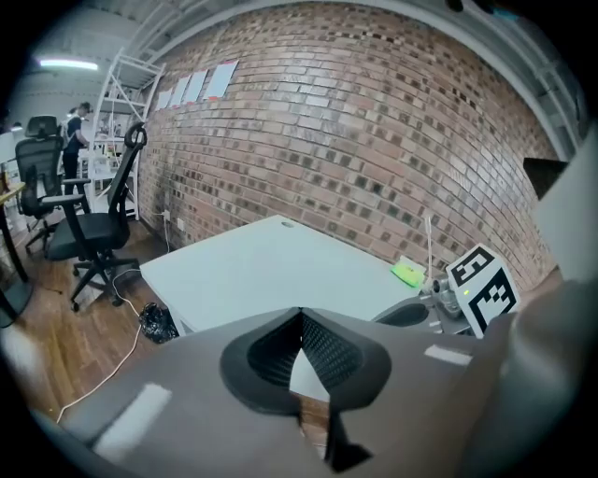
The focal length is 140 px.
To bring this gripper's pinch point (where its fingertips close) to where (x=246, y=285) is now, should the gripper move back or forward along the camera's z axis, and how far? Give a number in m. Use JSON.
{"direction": "forward", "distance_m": 0.132}

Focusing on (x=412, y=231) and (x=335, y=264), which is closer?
(x=335, y=264)

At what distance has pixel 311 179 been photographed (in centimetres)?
62.4

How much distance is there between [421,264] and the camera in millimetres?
581

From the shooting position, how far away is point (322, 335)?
0.078m

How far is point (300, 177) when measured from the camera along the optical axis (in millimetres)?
635

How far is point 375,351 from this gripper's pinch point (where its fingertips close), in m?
0.070

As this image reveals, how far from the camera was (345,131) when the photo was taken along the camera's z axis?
51.8cm

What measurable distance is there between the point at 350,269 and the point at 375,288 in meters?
0.098

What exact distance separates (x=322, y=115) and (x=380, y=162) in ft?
1.118

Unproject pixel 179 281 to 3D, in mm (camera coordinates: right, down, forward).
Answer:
(-195, 71, 186)

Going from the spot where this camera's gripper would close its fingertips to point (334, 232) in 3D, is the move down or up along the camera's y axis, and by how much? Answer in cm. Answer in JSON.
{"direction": "up", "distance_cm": 8.0}

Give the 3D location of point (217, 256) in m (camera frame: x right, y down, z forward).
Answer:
(-0.177, 0.039, 0.281)

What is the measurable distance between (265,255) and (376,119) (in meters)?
0.720

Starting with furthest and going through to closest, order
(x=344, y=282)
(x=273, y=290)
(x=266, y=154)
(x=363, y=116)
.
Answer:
(x=266, y=154), (x=363, y=116), (x=344, y=282), (x=273, y=290)

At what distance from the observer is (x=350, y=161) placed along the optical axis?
21.76 inches

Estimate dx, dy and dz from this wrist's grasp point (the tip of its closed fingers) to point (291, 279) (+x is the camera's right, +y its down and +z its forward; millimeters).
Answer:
(-22, 37, 192)

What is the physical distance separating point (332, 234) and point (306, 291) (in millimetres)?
438

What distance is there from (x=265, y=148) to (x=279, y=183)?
7.83 inches

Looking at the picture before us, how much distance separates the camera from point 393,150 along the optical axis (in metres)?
0.485

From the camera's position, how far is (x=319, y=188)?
2.057ft

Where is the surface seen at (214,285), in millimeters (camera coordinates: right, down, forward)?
(-143, 80, 213)

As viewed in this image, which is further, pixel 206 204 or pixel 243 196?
pixel 206 204

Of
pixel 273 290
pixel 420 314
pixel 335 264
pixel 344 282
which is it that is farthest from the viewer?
pixel 335 264

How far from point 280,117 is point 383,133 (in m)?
0.489

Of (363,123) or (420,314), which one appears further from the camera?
(363,123)

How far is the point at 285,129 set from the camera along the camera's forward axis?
0.581m
